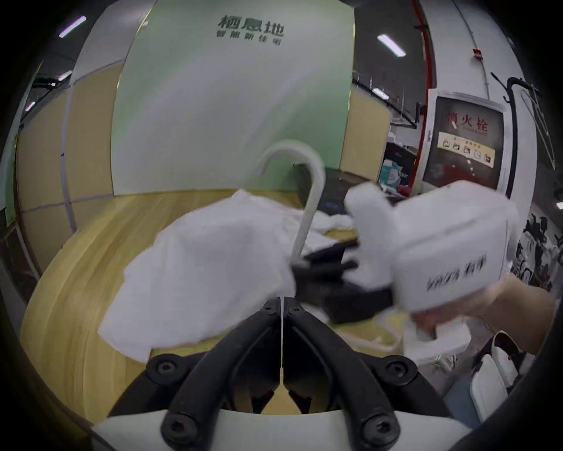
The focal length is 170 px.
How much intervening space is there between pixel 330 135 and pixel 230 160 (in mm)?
508

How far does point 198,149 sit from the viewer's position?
581 mm

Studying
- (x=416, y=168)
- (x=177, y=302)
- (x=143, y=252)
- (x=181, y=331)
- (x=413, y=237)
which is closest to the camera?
(x=413, y=237)

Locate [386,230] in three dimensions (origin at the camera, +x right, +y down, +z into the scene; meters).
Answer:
(0.061, 0.003, 0.086)

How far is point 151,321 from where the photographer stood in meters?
0.159

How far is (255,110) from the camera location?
23.18 inches

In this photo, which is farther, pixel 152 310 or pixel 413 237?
pixel 152 310

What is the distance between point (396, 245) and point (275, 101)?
0.759 meters

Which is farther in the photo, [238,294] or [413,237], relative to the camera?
[238,294]

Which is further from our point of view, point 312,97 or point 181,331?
point 312,97

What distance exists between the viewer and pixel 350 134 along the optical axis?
79.9 centimetres

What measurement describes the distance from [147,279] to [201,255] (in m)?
0.116

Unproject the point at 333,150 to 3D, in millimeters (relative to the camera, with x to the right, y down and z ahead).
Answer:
(272, -396, 792)

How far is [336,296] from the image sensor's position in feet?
0.342

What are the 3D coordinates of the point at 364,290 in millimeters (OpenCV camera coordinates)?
(55, 43, 97)

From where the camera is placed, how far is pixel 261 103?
583mm

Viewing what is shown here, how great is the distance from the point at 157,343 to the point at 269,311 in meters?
0.185

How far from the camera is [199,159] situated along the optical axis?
23.68 inches

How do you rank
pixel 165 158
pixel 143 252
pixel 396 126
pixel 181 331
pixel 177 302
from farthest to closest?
1. pixel 396 126
2. pixel 165 158
3. pixel 143 252
4. pixel 177 302
5. pixel 181 331

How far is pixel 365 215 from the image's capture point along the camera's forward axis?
0.092 m

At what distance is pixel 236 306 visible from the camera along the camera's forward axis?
0.217 meters

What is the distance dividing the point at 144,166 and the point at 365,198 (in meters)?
0.791

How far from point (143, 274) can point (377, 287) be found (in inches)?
13.19
